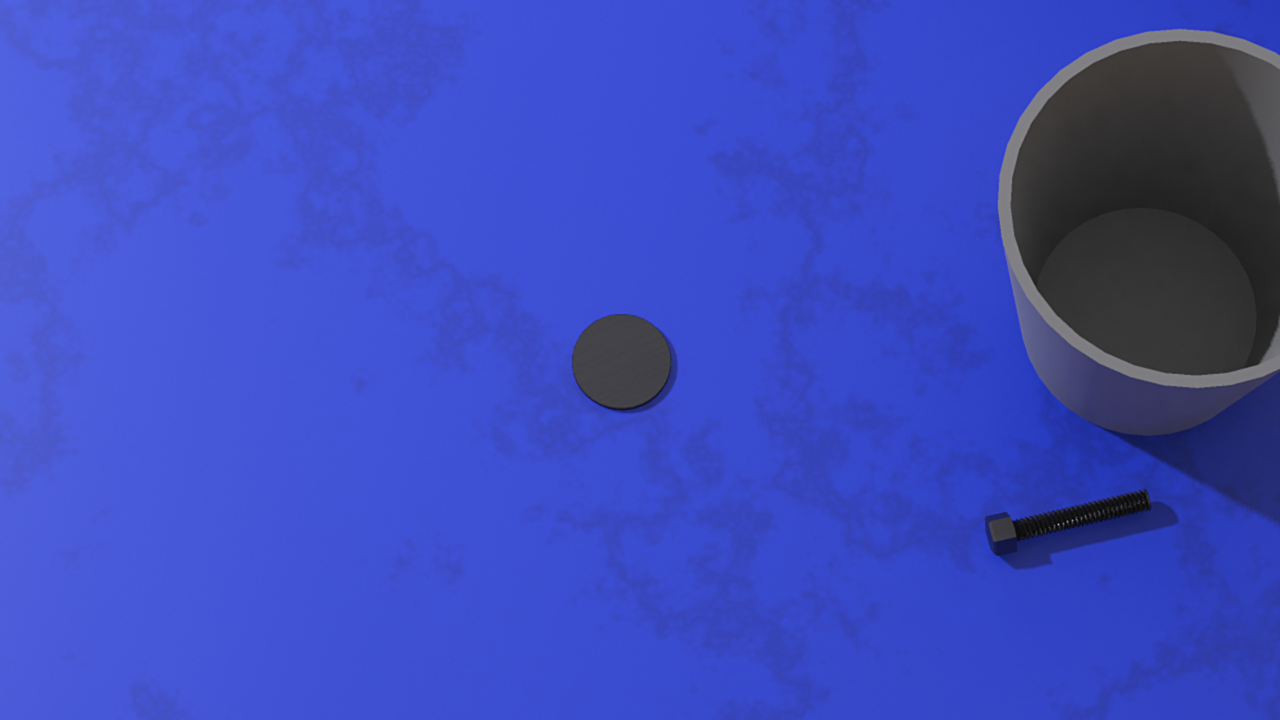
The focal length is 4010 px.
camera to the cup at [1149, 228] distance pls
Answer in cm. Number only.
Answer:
104.2
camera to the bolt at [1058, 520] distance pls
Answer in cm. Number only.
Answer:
101.5
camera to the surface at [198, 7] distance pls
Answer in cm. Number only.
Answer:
106.3
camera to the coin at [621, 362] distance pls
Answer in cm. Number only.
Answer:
103.2
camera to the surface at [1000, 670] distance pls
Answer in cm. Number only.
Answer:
101.0
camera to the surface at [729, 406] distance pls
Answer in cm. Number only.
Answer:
103.1
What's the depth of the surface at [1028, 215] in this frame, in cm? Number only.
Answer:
99.8
